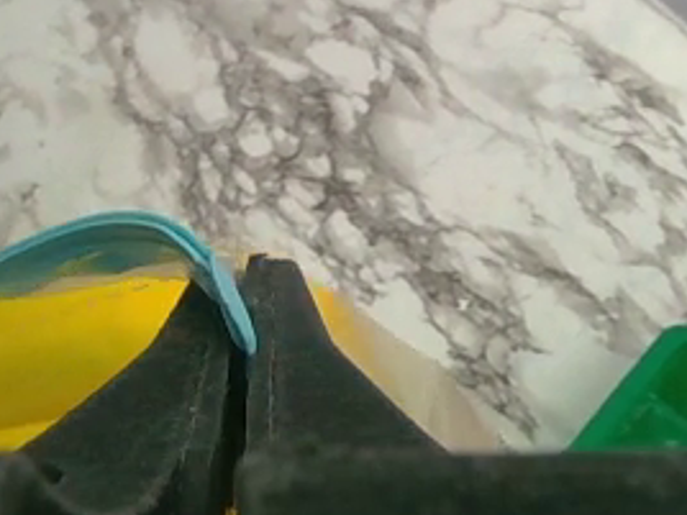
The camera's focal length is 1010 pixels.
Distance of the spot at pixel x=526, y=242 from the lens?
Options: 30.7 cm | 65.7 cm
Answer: 65.7 cm
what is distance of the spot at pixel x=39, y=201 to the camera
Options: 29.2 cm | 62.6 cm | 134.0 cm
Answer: 62.6 cm
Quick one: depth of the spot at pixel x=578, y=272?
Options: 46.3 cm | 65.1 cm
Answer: 65.1 cm
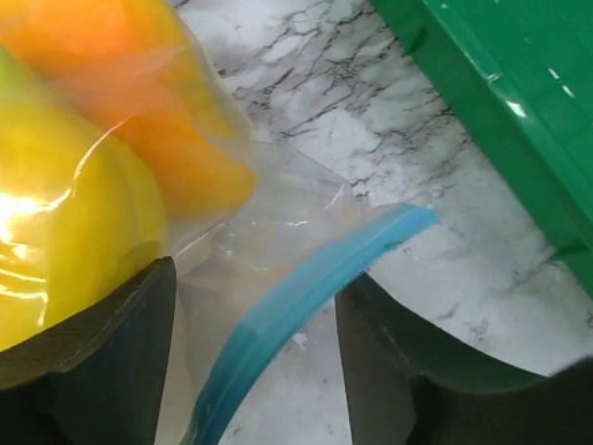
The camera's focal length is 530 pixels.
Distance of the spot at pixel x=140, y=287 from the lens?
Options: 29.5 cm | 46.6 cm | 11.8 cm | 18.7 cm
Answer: 11.8 cm
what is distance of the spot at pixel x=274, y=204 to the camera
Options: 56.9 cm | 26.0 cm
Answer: 26.0 cm
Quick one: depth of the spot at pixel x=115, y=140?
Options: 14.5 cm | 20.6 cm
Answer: 14.5 cm
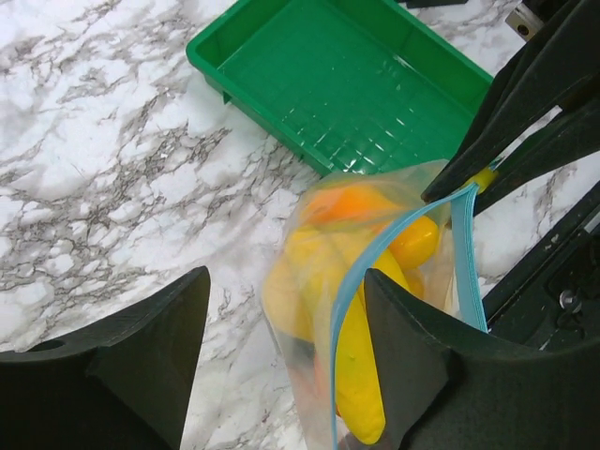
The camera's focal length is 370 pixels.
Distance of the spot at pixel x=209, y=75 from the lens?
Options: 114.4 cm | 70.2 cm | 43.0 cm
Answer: 43.0 cm
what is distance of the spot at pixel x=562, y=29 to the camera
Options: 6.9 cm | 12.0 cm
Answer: 12.0 cm
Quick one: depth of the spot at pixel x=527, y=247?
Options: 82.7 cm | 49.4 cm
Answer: 49.4 cm
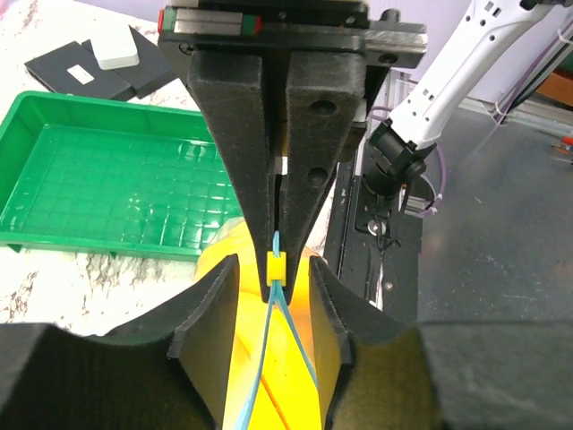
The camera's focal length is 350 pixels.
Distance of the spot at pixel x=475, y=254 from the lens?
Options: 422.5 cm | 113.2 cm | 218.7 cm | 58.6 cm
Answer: 58.6 cm
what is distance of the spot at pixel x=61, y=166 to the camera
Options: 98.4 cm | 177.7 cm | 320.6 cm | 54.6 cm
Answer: 54.6 cm
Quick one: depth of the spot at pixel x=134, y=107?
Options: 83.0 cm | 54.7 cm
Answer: 54.7 cm
